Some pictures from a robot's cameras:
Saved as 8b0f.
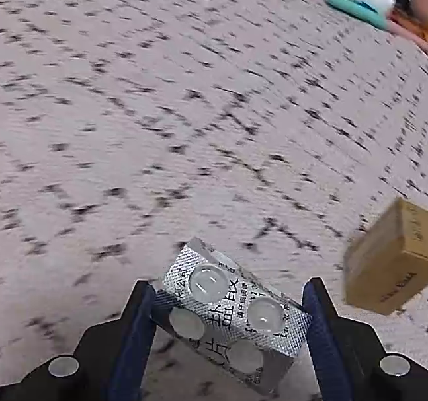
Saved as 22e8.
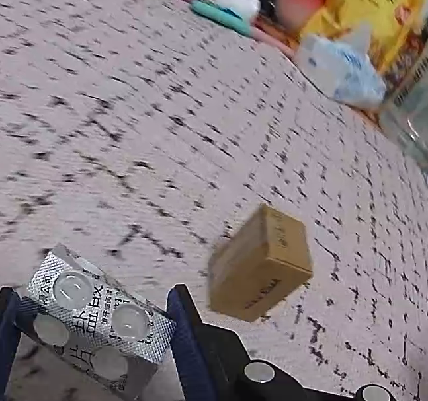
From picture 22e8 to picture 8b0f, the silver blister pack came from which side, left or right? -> left
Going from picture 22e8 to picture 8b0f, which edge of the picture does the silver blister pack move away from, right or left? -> left
